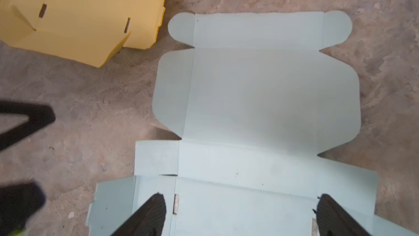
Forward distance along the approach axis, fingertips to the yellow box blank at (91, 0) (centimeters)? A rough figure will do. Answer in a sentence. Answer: The yellow box blank at (91, 0) lies ahead of the gripper tips, along the gripper axis, by 23 centimeters.
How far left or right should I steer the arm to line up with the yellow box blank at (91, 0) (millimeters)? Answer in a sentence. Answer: The lateral offset of the yellow box blank at (91, 0) from the gripper fingertips is 200 millimeters left.
